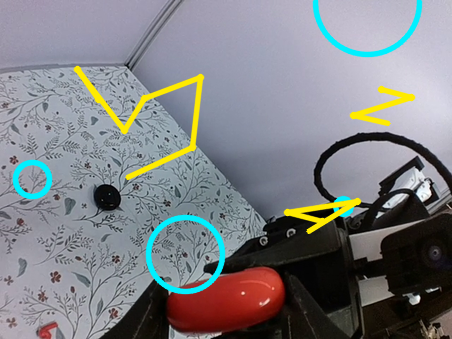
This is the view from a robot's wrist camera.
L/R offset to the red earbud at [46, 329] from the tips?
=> Relative to the jaws, the side-to-side position of the red earbud at [46, 329] is 220 mm left.
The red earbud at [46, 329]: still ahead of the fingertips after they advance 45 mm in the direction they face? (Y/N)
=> N
